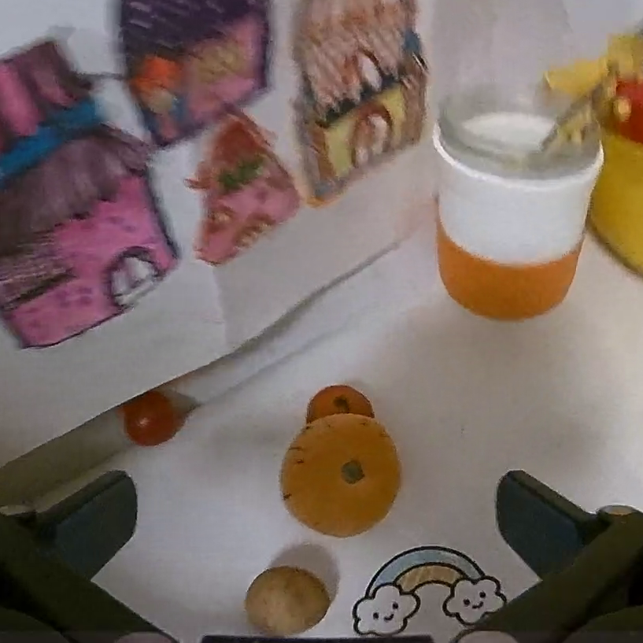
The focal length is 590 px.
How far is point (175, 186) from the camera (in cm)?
20.3
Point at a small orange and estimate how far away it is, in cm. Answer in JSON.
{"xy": [342, 470], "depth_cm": 21.0}
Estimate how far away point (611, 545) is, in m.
0.076
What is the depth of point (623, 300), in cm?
30.4
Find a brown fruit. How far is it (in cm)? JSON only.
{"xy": [286, 601], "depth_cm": 19.0}
